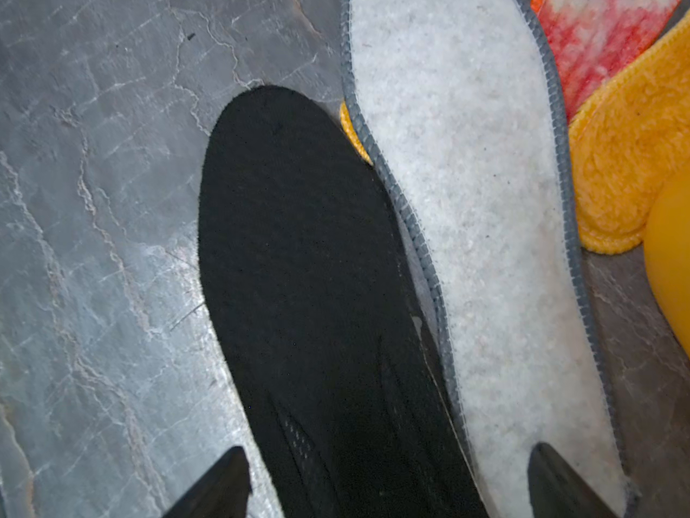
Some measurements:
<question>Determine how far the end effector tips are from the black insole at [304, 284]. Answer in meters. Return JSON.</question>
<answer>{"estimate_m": 0.078}</answer>
